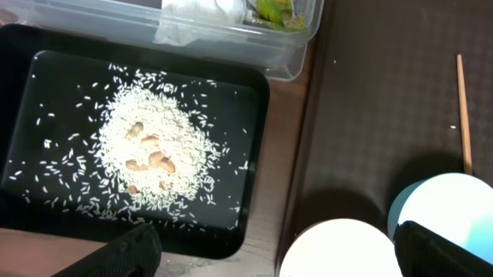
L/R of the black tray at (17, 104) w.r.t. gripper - Left
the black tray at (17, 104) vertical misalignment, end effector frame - 2.4 cm down
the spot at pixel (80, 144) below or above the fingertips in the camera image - Above
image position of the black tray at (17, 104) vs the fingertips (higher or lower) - Higher
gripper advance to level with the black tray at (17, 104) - 20.7 cm
